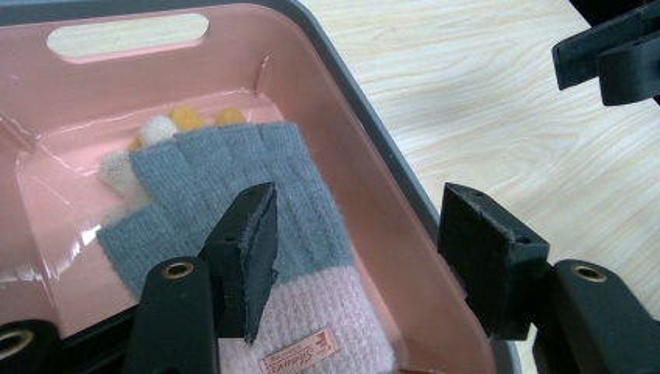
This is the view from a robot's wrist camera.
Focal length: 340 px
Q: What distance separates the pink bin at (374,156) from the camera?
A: 19.8 cm, roughly.
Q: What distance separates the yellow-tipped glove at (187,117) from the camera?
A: 22.2 cm, roughly.
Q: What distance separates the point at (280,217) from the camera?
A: 16.7 cm, roughly.
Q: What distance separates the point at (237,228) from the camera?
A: 7.7 cm, roughly.
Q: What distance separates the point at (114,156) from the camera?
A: 20.9 cm, roughly.
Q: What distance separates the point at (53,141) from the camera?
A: 21.6 cm, roughly.
